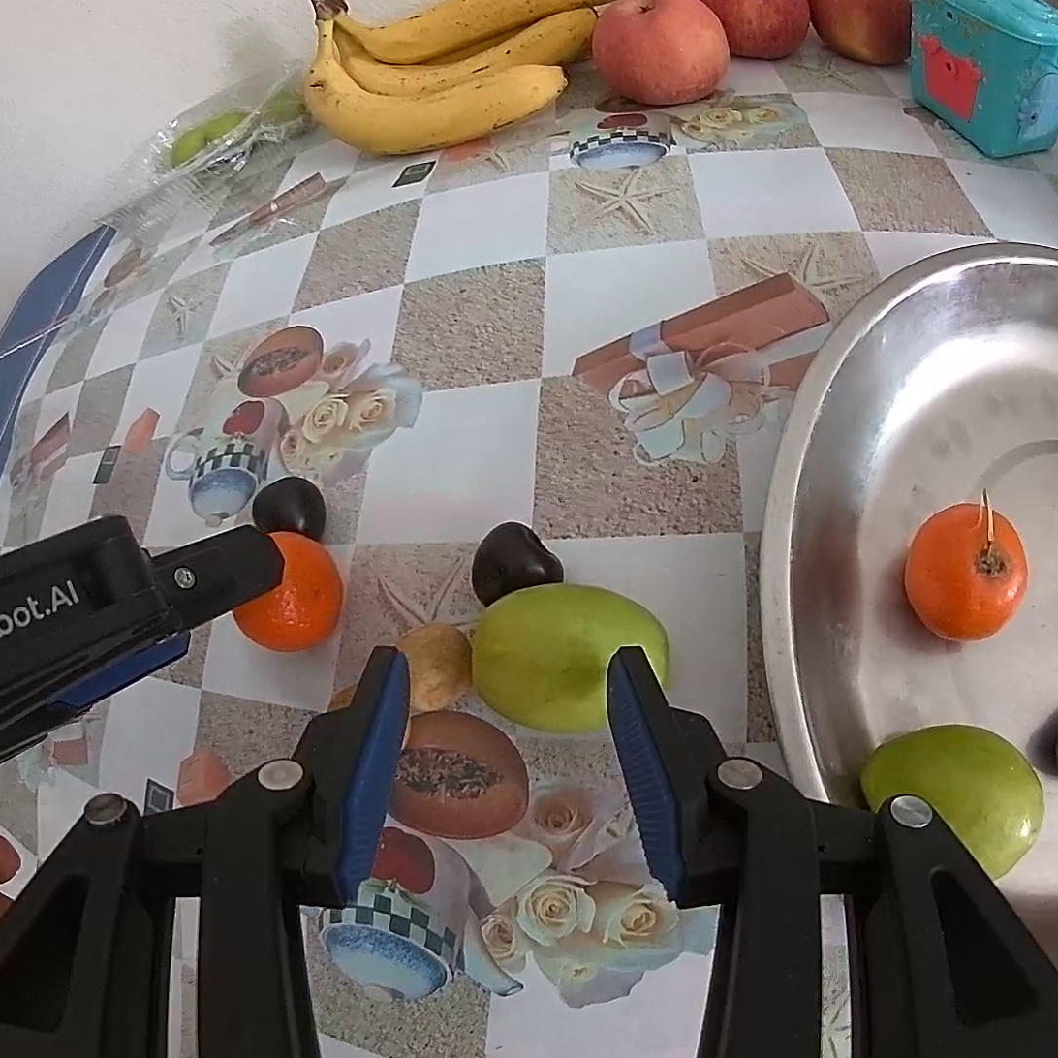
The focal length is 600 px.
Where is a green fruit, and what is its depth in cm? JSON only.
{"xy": [566, 655], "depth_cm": 13.7}
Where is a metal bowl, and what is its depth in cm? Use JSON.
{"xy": [816, 446], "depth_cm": 14.0}
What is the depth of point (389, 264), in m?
0.26
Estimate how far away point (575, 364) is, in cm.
20.8
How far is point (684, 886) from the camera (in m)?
0.06
